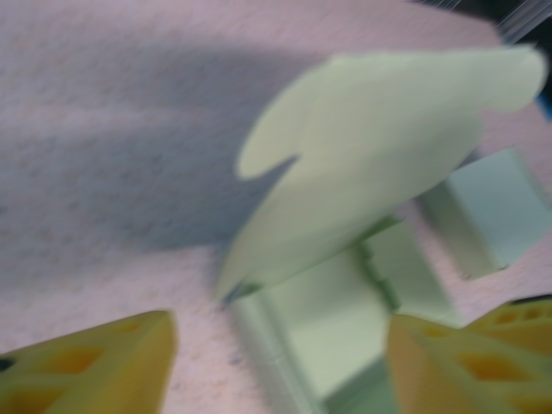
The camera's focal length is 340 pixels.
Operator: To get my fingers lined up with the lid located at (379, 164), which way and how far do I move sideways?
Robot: right by 5.0 centimetres
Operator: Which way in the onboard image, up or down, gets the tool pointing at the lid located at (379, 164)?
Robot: up
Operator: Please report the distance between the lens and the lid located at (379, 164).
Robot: 17.4 centimetres
